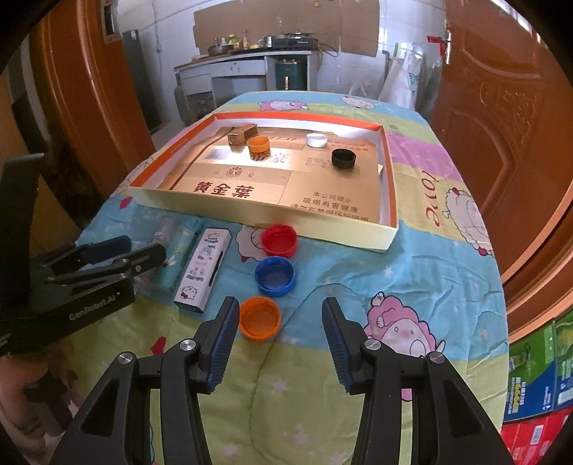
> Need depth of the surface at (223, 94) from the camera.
That's 163.7 centimeters.
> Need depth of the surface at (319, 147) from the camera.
That's 28.5 centimeters.
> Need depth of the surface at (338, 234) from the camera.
That's 18.1 centimeters.
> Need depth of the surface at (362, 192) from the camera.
That's 22.7 centimeters.
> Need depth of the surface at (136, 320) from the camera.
That's 15.4 centimeters.
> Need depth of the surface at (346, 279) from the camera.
That's 16.8 centimeters.
